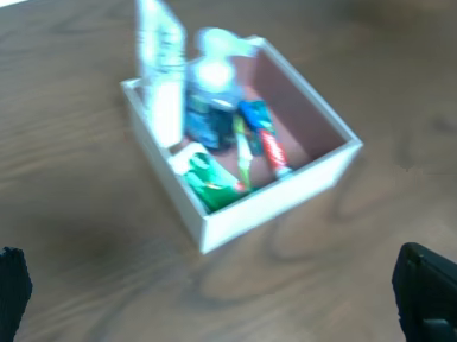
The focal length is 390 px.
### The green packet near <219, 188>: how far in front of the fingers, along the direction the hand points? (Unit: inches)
Estimated 11.5 inches.

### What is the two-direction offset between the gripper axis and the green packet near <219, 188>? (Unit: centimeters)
The gripper should go 1.9 centimeters to the right and 17.9 centimeters down.

